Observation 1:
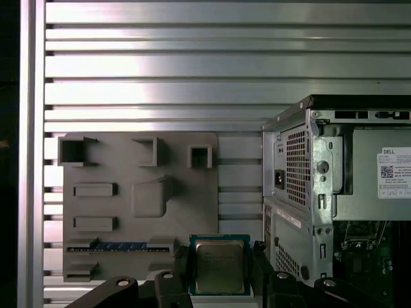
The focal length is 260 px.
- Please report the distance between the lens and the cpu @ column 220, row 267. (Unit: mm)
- 152 mm.
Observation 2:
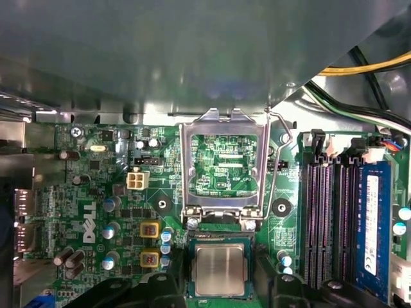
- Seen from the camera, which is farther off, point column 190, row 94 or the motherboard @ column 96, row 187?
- The motherboard @ column 96, row 187.
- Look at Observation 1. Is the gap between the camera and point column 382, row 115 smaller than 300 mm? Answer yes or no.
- Yes.
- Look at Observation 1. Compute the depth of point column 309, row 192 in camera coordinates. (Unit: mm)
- 201 mm.
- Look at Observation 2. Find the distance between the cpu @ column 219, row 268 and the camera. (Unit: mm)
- 153 mm.
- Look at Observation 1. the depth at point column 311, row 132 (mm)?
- 197 mm.
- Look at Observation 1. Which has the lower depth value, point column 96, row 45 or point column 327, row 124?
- Point column 327, row 124.
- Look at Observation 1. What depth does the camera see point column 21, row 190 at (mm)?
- 364 mm.
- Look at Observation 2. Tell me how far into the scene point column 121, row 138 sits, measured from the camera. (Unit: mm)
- 161 mm.
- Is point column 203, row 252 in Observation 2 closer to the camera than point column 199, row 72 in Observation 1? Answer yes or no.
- Yes.
